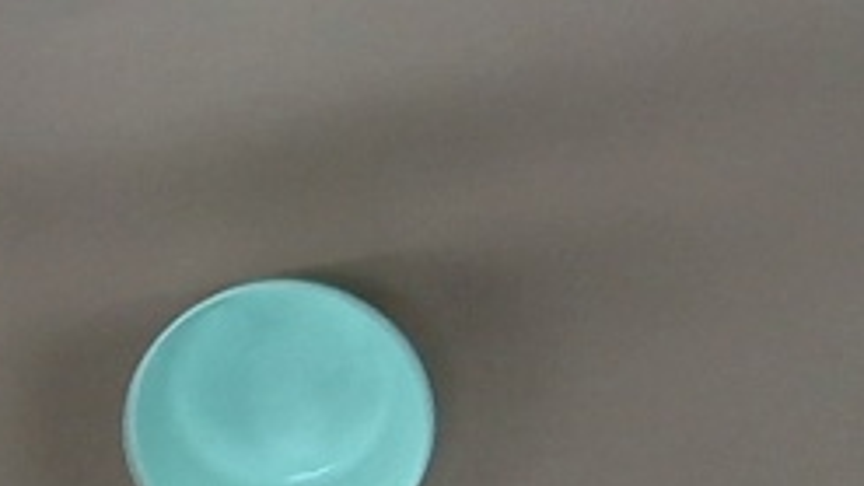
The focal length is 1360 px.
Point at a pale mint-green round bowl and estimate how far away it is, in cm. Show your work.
Location: (278, 424)
Opposite edges: (124, 424), (432, 424)
Span in pixels = 432 - 124 = 308 px
Actual span ≈ 12.6 cm
Distance = focal length × actual span / span in pixels = 1360 × 12.6 / 308 = 55.6 cm
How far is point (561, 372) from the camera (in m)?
0.579
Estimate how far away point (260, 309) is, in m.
0.570
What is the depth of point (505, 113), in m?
0.554
